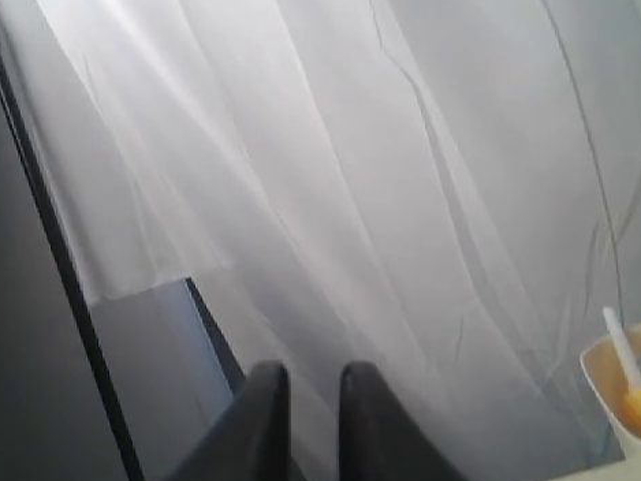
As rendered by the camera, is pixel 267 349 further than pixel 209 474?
Yes

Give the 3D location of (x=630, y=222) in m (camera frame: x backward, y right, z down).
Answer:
(-0.807, 0.366, -0.022)

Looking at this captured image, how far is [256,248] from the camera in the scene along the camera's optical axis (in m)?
0.932

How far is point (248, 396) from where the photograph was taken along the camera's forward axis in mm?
101

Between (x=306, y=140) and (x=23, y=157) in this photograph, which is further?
(x=23, y=157)

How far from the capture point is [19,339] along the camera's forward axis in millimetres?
1046

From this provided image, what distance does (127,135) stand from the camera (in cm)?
94.7

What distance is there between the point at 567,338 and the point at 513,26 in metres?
0.383

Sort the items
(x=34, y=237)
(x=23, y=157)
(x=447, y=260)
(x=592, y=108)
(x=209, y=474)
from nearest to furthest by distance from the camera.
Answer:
(x=209, y=474), (x=592, y=108), (x=447, y=260), (x=23, y=157), (x=34, y=237)

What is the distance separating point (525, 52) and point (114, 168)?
56.9 cm

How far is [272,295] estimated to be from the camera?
955mm

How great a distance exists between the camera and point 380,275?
0.881m

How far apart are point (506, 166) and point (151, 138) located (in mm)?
480

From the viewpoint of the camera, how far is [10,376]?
1.064 meters

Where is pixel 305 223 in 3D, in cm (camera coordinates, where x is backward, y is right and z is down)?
(-89.5, -2.0, -2.3)

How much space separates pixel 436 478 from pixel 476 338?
820mm

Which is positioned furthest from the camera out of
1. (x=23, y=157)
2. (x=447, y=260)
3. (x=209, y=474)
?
(x=23, y=157)

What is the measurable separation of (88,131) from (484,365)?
631 mm

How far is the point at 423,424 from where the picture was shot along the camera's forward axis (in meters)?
0.947

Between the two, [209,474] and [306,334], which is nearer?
[209,474]

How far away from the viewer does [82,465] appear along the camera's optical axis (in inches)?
41.42

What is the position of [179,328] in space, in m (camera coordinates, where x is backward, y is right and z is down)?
(-1.069, -0.224, 0.140)

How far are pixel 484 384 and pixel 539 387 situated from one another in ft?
0.220
